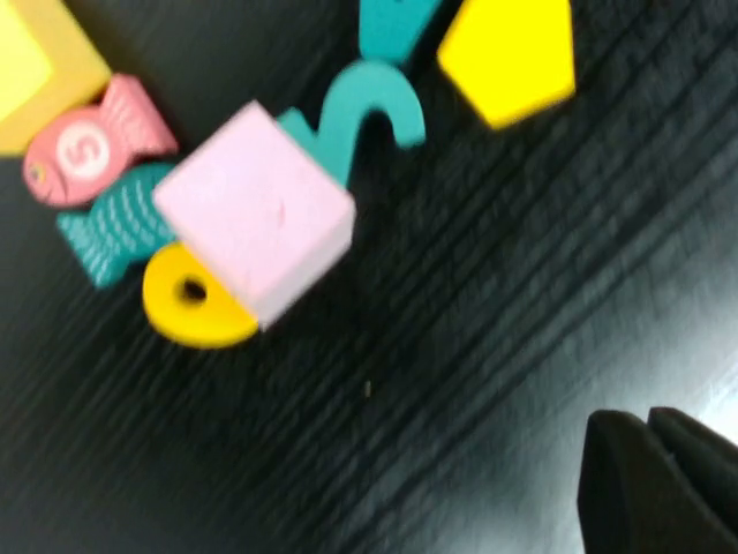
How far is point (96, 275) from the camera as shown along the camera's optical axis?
0.175 meters

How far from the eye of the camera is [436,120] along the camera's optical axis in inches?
6.87

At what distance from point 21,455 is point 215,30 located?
0.123 metres

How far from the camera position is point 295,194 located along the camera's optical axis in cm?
15.6

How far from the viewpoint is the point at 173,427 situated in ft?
0.614

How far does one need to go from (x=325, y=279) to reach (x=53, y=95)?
0.077 meters

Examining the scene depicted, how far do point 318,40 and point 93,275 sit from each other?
81 mm

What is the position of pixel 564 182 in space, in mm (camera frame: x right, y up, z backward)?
(51, 26, -176)

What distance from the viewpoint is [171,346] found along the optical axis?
18.4 cm

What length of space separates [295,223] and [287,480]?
74 millimetres

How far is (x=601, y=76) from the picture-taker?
172 mm

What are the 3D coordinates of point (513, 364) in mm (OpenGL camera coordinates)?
(40, -20, -182)

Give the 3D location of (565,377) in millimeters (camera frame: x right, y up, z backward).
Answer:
(53, -24, -183)

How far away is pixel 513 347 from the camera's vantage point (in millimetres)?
182

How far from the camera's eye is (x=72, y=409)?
0.187m

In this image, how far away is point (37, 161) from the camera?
0.559 ft

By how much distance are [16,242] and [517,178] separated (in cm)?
12.9
